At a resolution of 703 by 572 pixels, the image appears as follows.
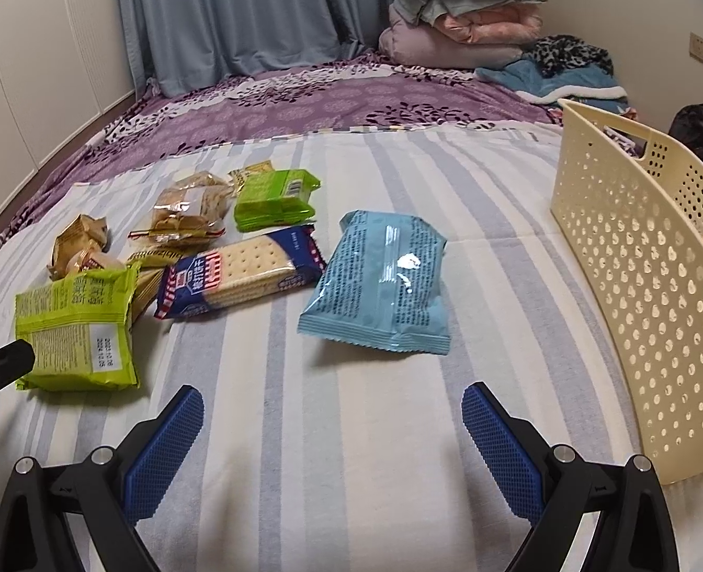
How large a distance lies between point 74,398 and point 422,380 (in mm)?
244

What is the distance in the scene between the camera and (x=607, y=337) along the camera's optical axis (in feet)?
0.54

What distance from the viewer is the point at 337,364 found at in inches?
6.89

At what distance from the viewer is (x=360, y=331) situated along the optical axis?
0.17 meters

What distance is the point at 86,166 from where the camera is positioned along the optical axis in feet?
2.34

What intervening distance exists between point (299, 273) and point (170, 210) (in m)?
0.12

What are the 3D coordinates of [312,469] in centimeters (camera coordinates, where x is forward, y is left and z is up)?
(13.5, 1.8, -8.7)

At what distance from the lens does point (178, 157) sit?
593mm

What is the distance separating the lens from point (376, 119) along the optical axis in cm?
66.2

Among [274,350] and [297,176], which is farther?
[297,176]

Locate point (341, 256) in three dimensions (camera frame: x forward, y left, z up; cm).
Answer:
(17.5, 0.5, 1.6)

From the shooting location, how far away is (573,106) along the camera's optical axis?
7.62 inches

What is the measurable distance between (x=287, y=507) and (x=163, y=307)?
0.15m

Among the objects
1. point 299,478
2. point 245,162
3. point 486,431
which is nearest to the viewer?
point 486,431

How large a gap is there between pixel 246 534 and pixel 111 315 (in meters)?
0.15

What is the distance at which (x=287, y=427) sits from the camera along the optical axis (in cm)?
15.1

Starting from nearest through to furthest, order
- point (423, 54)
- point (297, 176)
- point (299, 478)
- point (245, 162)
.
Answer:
point (299, 478) → point (297, 176) → point (245, 162) → point (423, 54)

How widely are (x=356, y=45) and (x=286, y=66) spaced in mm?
328

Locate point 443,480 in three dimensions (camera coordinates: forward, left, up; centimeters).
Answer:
(12.6, -4.4, -9.0)

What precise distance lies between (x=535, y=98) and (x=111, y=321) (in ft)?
3.90

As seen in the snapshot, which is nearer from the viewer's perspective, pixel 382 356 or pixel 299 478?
pixel 299 478

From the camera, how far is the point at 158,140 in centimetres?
72.7
